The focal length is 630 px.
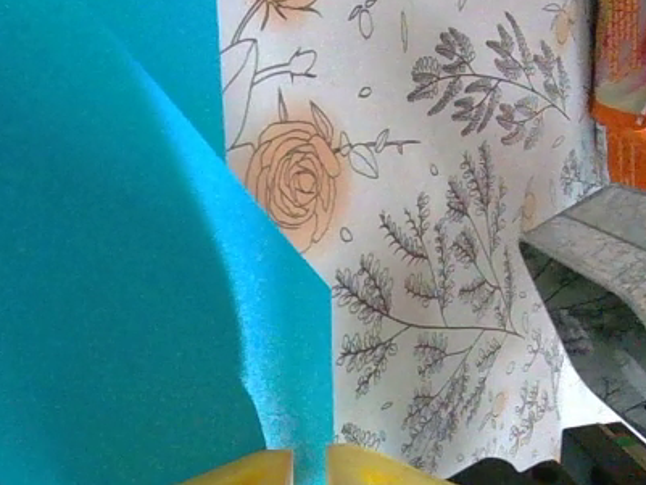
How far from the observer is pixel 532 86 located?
19.9 cm

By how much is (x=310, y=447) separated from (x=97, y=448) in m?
0.042

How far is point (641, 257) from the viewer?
0.100 metres

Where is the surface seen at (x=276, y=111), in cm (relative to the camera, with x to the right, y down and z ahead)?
(-0.8, -2.3, 11.2)

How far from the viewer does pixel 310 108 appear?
119 millimetres

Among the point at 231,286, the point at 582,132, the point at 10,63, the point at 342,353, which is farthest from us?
the point at 582,132

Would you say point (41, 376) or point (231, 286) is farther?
point (231, 286)

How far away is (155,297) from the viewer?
0.284 feet

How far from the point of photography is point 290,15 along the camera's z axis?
0.111m

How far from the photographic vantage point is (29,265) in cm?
7.3

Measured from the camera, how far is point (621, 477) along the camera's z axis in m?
0.136

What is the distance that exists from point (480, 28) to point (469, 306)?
0.258 feet

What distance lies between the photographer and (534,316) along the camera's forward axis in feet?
0.772

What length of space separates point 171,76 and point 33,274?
0.033 metres

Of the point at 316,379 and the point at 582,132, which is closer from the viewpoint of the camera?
the point at 316,379

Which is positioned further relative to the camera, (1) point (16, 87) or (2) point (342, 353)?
(2) point (342, 353)

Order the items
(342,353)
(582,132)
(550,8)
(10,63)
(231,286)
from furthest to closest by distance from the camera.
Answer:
1. (582,132)
2. (550,8)
3. (342,353)
4. (231,286)
5. (10,63)

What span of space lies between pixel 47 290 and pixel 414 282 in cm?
10.3

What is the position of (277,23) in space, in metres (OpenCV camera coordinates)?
(-0.008, -0.038, 0.108)

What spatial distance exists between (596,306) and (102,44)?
9.6 cm

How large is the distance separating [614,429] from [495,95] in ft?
0.308

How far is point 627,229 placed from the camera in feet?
0.356

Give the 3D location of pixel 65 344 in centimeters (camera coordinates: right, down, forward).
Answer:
(-3.3, 1.3, 7.8)
